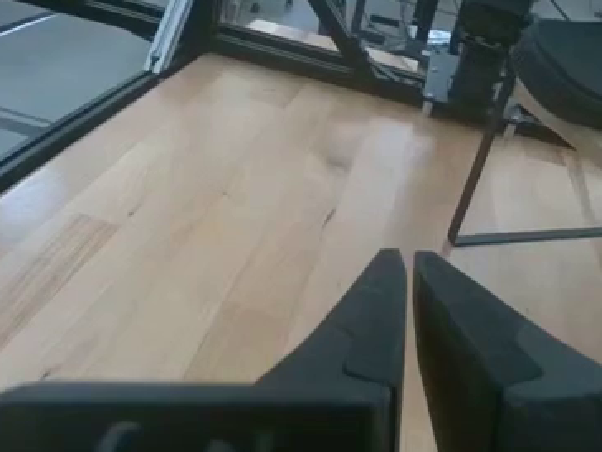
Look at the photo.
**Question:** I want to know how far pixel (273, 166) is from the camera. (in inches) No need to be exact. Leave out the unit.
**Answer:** 20

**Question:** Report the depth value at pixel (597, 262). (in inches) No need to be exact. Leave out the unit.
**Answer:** 18

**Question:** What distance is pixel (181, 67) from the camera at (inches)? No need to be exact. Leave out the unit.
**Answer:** 25

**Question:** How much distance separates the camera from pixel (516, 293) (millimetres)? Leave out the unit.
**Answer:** 401

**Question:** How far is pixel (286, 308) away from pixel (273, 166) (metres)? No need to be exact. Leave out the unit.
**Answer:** 0.18

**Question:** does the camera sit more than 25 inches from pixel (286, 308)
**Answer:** no

